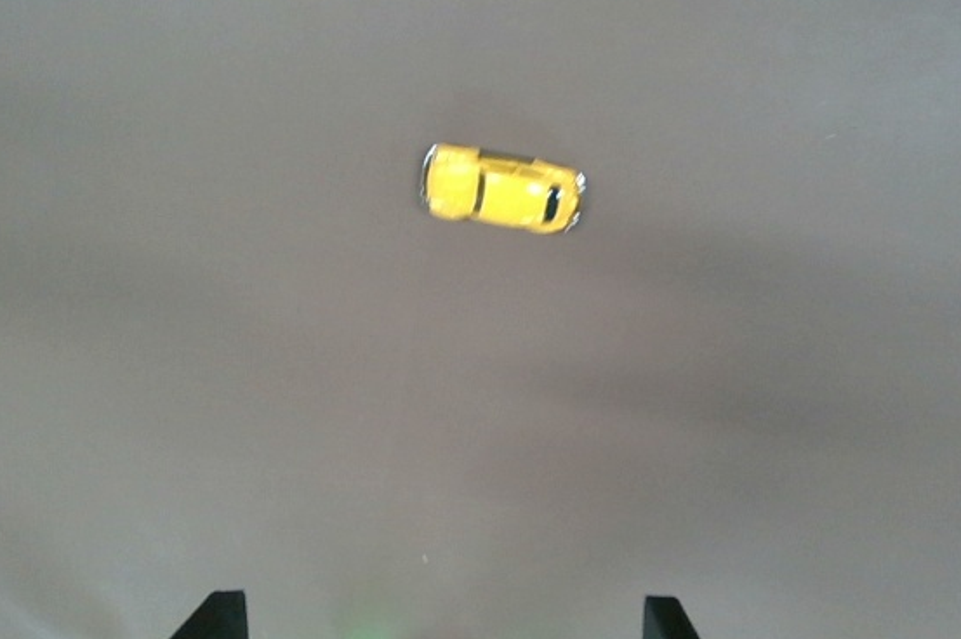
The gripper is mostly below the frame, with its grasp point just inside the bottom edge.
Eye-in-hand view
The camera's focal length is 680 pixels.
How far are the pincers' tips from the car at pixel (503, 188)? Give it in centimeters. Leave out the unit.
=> 33.2
